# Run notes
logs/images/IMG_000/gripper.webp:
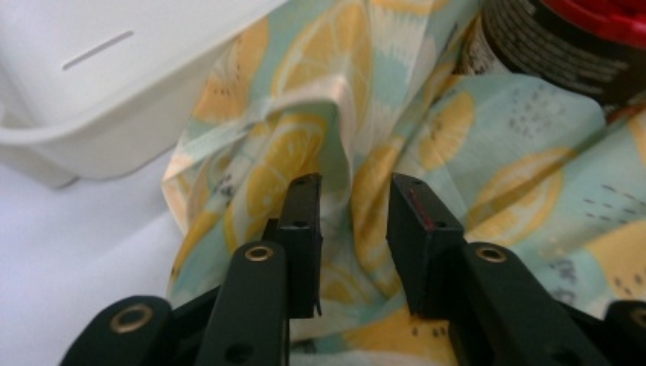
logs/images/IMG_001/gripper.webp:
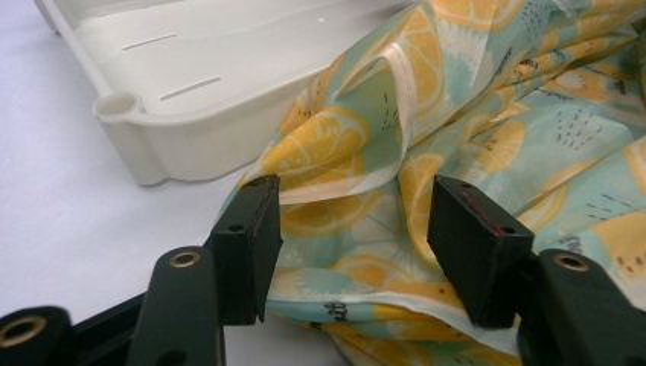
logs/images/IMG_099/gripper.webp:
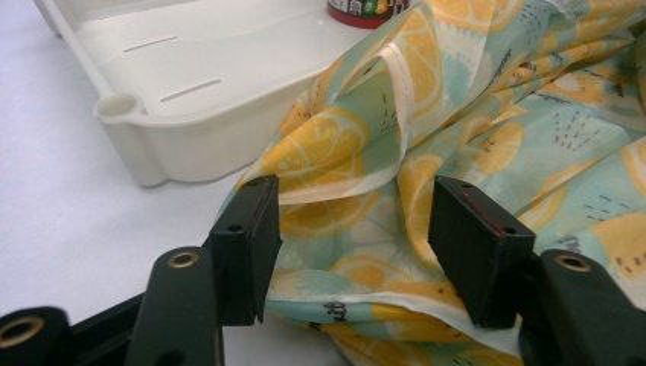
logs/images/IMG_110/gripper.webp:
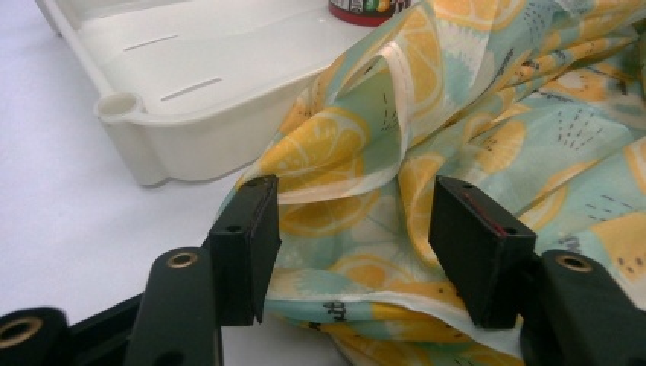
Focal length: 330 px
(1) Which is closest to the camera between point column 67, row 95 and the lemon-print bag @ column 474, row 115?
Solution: the lemon-print bag @ column 474, row 115
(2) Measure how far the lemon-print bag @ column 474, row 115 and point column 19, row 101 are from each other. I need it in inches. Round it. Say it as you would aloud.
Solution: nine inches
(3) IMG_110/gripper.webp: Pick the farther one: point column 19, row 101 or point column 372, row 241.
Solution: point column 19, row 101
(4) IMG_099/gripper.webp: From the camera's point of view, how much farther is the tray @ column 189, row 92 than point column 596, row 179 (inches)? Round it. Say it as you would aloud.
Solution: four inches
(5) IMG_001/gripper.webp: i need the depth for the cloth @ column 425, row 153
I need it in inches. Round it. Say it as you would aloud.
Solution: five inches
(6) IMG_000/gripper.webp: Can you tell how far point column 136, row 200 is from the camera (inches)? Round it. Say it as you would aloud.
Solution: five inches
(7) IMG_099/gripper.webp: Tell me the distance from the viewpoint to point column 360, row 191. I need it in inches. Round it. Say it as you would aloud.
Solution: four inches
